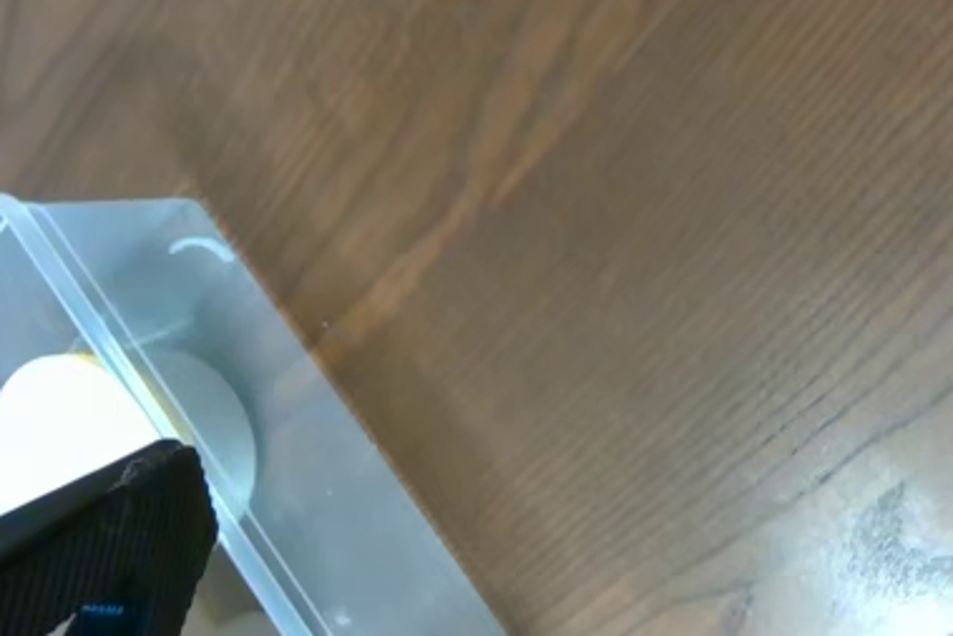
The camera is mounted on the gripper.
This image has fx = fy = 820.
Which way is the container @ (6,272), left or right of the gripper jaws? The container @ (6,272) lies to the gripper's left.
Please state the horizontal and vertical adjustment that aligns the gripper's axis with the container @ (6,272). The in-plane displacement from the gripper axis to the container @ (6,272) amounts to 0.252 metres to the left and 0.094 metres down.
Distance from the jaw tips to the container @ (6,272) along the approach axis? The forward distance from the fingertips along the approach axis to the container @ (6,272) is 0.234 metres.
